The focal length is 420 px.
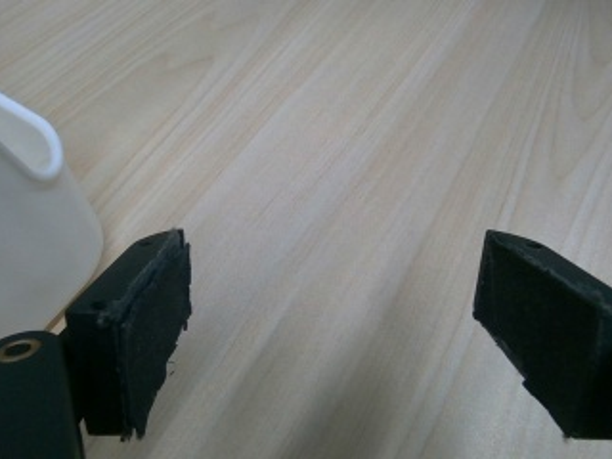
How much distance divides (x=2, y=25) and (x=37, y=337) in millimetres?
229

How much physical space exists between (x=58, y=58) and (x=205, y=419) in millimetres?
188

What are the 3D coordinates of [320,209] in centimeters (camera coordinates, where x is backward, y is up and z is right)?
(-16.4, 0.8, 0.6)

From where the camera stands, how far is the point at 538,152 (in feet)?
0.589

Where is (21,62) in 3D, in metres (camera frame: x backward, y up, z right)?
(-0.202, 0.083, -0.142)

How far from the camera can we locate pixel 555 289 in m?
0.071

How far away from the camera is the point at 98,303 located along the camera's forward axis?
6.6cm

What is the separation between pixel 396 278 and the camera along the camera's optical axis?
15.0cm

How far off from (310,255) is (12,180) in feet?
0.311

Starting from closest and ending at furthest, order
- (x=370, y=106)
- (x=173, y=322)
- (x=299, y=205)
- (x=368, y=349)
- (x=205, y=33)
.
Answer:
(x=173, y=322) < (x=368, y=349) < (x=299, y=205) < (x=370, y=106) < (x=205, y=33)

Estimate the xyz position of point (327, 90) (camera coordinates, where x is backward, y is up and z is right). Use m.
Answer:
(-0.195, 0.065, 0.010)

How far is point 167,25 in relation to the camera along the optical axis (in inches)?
8.56

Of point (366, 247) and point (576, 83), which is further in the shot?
point (576, 83)

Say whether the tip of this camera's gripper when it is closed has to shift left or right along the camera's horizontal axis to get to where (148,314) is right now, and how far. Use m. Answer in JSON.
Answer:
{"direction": "left", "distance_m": 0.035}

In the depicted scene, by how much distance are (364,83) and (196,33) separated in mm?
92

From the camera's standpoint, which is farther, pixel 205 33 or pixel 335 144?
pixel 205 33

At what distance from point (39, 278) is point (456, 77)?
0.630 feet

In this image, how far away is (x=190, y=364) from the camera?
134 mm

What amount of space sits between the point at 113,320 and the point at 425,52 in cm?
20.0

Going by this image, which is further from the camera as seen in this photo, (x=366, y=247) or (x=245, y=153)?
(x=245, y=153)

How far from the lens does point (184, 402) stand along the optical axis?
12.8cm

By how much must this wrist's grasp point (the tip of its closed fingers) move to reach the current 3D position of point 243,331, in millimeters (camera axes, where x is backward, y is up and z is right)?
(-26, -27, -28)

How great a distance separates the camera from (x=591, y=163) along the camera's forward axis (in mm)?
177

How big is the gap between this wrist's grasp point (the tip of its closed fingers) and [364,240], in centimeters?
4.6

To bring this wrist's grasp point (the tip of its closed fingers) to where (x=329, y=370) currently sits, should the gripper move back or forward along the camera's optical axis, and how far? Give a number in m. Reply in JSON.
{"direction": "forward", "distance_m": 0.021}

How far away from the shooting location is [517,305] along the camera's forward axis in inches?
3.13

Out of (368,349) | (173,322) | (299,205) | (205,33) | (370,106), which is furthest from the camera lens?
(205,33)
